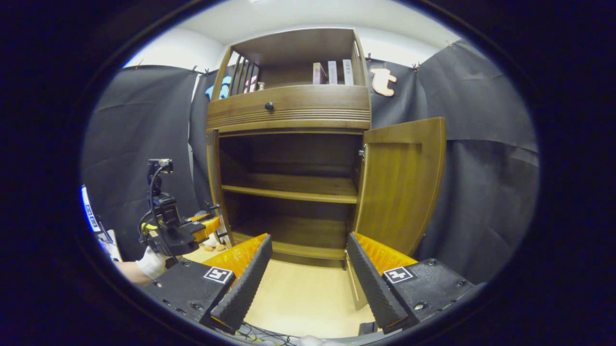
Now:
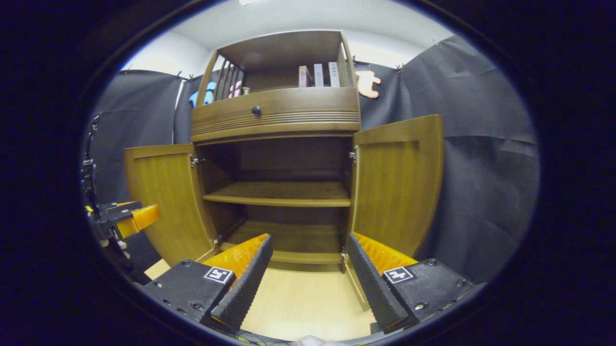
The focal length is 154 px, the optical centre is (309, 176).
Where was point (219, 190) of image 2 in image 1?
[234, 181]
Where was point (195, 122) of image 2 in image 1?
[211, 116]
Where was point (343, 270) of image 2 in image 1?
[345, 266]
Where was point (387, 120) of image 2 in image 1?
[401, 119]
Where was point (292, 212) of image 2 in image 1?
[302, 206]
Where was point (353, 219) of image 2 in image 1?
[358, 217]
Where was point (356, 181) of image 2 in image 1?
[363, 179]
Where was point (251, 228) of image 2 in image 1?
[262, 219]
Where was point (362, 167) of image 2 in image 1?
[369, 166]
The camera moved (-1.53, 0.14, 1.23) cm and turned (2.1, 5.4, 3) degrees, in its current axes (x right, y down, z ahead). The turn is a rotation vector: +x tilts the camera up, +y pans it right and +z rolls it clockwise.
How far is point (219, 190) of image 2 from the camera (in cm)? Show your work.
Same point in image 1: (234, 181)
Lens distortion: too large to triangulate
Estimated depth ≈ 62.4 cm
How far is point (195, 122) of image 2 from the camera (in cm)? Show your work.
Same point in image 1: (211, 116)
Lens distortion: too large to triangulate
Estimated depth ≈ 41.2 cm
